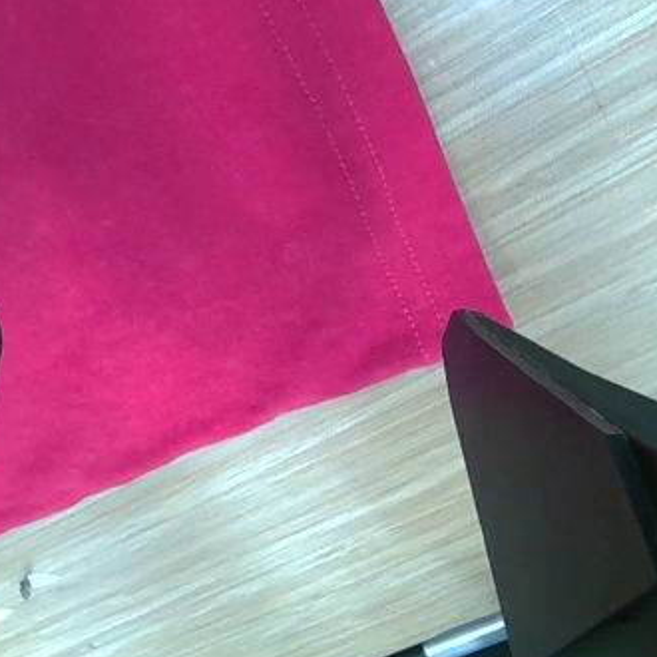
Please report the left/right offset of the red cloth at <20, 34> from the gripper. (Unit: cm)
left 3.9

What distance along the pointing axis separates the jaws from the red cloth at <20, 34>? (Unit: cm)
4.8

